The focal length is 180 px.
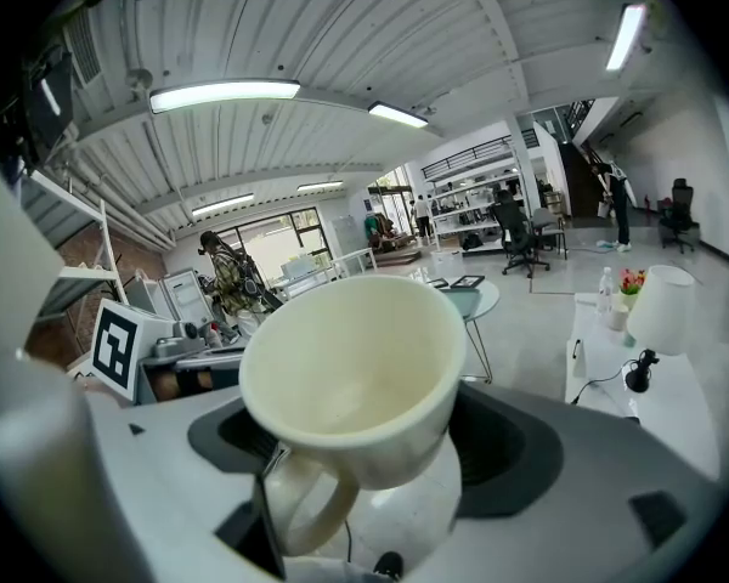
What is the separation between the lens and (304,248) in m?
5.334

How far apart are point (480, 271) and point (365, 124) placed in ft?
10.222

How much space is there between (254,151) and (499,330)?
12.685 ft

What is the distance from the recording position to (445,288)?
85.3cm

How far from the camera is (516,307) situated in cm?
150.8

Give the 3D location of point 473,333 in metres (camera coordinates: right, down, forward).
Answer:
(0.963, 0.370, 1.474)

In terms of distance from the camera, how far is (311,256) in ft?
8.849

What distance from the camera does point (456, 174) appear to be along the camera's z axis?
11.176 feet

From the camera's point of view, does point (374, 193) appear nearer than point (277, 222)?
No

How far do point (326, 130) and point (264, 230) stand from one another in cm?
337.2

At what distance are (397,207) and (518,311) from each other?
5.544 meters

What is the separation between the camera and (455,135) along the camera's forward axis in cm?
310.7

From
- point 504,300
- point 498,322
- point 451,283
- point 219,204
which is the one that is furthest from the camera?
point 219,204

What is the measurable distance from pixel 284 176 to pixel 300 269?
2.096m

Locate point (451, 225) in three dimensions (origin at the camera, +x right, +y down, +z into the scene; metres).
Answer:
(1.889, -1.442, 3.670)

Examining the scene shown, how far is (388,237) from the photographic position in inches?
237.68

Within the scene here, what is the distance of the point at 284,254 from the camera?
5.114 m

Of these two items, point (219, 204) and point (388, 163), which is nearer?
point (219, 204)

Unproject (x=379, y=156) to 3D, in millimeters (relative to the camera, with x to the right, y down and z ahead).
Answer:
(385, -3369, 3968)

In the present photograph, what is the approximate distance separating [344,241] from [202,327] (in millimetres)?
4573

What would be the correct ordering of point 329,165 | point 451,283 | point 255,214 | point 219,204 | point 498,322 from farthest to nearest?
point 255,214
point 329,165
point 219,204
point 498,322
point 451,283

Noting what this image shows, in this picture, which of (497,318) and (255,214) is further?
(255,214)

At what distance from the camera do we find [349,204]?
18.934 feet
